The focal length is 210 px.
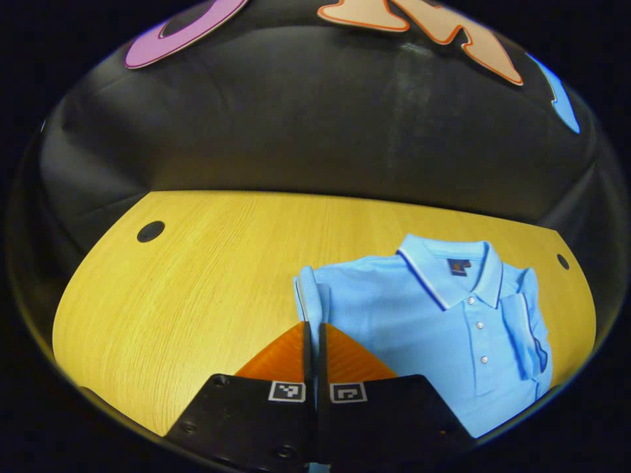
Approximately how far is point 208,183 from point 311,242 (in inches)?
8.57

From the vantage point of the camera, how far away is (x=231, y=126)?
23.2 cm

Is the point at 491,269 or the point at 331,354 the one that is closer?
the point at 331,354

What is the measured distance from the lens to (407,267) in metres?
0.22

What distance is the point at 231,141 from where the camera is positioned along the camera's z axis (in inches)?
9.90

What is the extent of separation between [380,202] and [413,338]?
0.796ft

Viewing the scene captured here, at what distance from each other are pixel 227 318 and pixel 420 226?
0.28m

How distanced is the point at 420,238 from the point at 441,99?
21.8 cm

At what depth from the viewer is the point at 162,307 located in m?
0.17

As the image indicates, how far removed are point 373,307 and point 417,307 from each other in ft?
0.15

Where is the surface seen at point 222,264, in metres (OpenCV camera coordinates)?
(-0.107, 0.036, 0.222)

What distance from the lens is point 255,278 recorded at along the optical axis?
0.21 metres

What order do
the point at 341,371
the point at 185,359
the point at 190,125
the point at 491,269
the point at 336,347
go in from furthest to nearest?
the point at 190,125 → the point at 491,269 → the point at 185,359 → the point at 336,347 → the point at 341,371

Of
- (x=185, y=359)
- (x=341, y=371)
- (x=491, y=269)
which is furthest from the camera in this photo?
(x=491, y=269)

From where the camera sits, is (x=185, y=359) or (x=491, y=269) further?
(x=491, y=269)

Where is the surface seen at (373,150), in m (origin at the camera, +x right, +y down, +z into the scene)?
(0.078, -0.132, 0.255)

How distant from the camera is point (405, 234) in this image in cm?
26.9

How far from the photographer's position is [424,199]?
312 millimetres

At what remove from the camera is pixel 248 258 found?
23.1cm

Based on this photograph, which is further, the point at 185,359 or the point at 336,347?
the point at 185,359

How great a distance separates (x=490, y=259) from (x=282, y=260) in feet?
0.91

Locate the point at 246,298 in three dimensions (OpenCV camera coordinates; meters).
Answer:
(-0.068, 0.069, 0.191)

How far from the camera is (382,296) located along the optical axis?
191 millimetres
